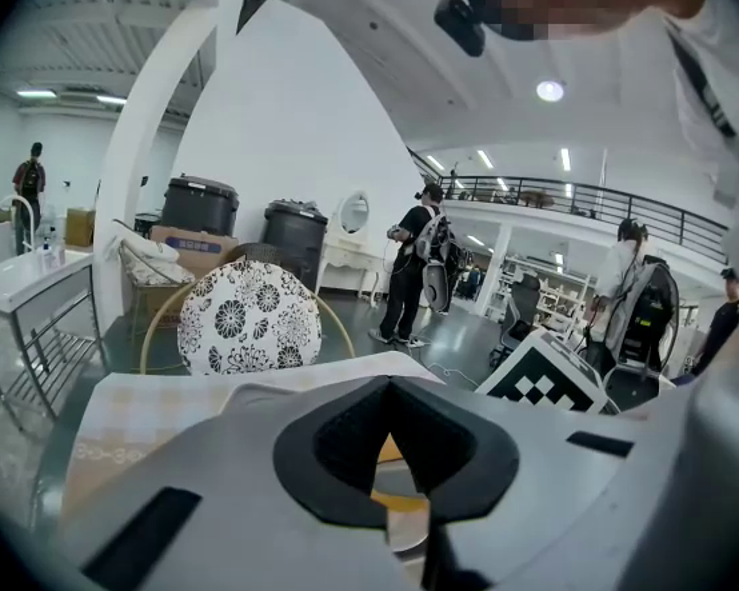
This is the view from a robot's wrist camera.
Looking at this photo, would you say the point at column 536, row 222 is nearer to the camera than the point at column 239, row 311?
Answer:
no
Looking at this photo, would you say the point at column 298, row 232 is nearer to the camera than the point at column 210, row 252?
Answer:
no
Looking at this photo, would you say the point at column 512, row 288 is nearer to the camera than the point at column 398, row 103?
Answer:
yes
